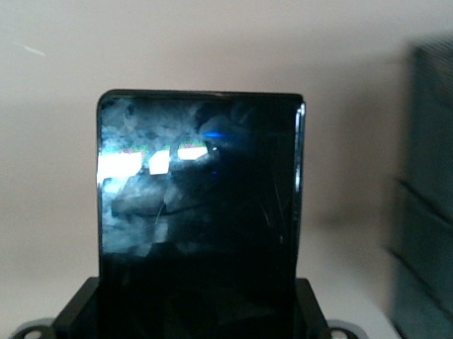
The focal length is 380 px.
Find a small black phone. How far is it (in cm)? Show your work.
Location: (200, 168)
Edges: (99, 240), (298, 240)
Size in the image = 298 − 99 = 199 px
Real size ≈ 7.6 cm
Depth = focal length × real size / size in the image = 380 × 7.6 / 199 = 14.5 cm
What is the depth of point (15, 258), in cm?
36.7
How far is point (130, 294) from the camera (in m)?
0.147
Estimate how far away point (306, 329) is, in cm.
12.1
